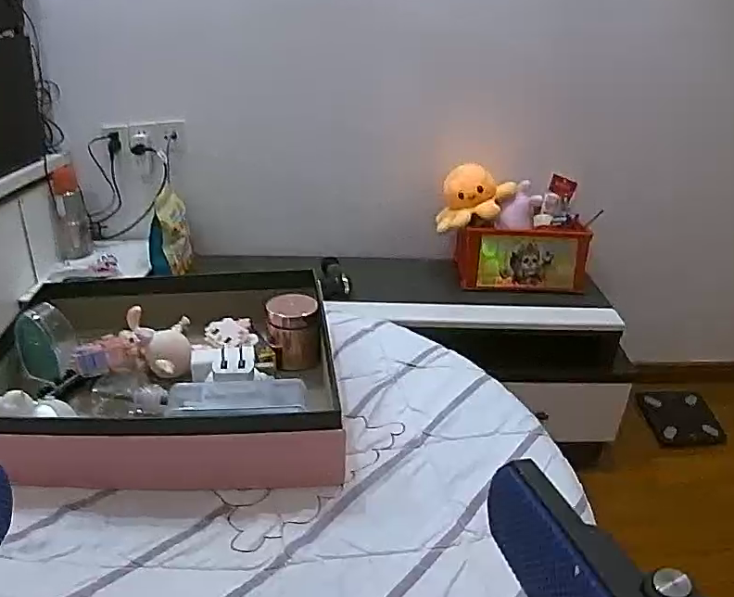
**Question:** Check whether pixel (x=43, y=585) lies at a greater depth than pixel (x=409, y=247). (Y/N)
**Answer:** N

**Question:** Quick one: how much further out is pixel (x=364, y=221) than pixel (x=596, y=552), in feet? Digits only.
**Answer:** 4.8

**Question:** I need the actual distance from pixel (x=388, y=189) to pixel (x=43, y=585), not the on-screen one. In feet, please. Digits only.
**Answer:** 4.5

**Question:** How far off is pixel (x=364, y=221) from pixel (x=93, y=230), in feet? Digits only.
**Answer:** 2.6

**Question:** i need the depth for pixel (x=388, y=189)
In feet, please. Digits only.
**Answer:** 5.0

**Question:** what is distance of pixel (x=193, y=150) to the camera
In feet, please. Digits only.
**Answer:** 4.8

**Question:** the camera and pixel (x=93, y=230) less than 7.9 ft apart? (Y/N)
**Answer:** Y

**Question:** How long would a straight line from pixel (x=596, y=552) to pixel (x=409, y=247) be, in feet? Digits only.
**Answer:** 4.9

